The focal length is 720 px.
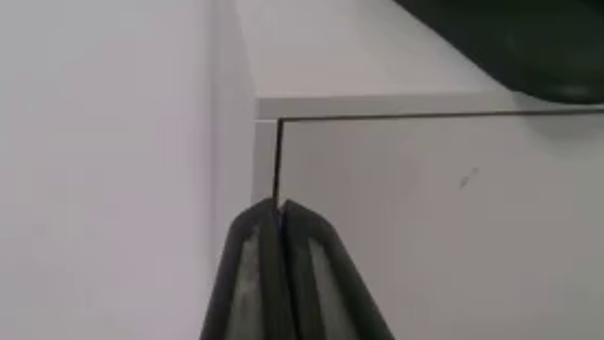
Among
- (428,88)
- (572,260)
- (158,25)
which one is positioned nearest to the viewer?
(428,88)

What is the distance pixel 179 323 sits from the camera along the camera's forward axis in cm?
61.9

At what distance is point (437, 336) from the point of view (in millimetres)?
319

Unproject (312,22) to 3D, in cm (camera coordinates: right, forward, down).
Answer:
(0.3, 28.0, -5.5)

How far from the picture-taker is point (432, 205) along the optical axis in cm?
27.1

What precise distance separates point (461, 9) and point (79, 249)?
0.388 meters

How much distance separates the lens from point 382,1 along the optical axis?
0.302 m

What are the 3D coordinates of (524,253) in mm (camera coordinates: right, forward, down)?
(89, 297, 35)

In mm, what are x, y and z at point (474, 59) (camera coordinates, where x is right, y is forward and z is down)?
(59, 261, -37)

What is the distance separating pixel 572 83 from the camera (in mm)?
244

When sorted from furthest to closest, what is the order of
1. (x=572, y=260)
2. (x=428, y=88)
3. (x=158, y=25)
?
(x=158, y=25) > (x=572, y=260) > (x=428, y=88)

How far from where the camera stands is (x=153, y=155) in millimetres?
520

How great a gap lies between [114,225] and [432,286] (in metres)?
0.323

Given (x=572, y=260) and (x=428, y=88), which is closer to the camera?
(x=428, y=88)

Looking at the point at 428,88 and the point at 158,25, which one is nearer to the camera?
the point at 428,88

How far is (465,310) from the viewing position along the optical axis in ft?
1.022

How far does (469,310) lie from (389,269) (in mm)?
50

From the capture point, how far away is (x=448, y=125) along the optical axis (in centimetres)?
25.1

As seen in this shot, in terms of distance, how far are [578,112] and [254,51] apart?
114 millimetres

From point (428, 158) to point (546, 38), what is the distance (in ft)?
0.187

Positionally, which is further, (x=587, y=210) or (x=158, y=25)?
(x=158, y=25)

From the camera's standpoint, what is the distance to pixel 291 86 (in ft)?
0.780

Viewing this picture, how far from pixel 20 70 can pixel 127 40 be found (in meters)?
0.076
